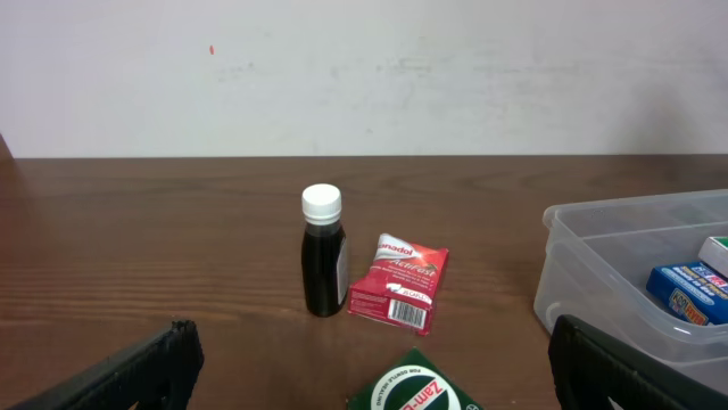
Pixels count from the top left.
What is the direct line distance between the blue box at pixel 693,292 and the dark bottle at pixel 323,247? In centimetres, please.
30.5cm.
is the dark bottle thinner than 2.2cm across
No.
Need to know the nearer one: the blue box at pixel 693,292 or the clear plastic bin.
The clear plastic bin.
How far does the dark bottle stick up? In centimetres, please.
11.3cm.
